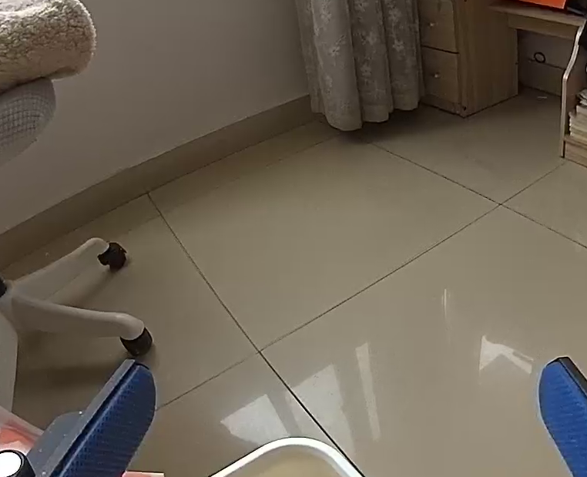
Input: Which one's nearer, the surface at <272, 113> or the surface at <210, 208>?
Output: The surface at <210, 208> is the nearer one.
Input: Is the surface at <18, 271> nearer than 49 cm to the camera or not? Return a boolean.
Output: False
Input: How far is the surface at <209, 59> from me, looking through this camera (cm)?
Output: That's 128.6 cm.
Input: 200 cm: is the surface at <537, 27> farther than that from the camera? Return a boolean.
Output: False
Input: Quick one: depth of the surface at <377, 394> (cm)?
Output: The surface at <377, 394> sits about 65.5 cm away.
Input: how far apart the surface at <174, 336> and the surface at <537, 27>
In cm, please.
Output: It comes to 124.9 cm.
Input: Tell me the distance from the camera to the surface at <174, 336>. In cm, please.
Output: 84.2 cm or so.
